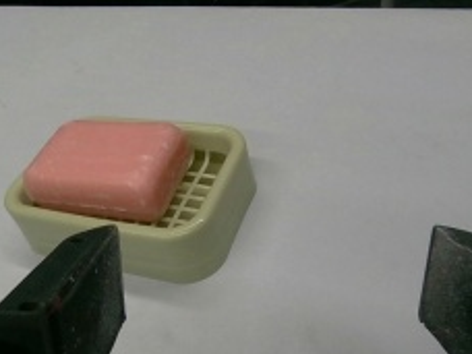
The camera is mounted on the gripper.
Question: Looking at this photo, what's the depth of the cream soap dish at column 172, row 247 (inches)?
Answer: Roughly 8.1 in from the viewpoint.

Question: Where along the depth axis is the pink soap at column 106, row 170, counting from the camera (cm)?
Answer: I'd say 22.1 cm.

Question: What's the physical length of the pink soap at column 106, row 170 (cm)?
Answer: I'd say 8.1 cm.

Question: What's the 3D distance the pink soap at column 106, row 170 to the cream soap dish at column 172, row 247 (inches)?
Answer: Looks like 2.1 in.

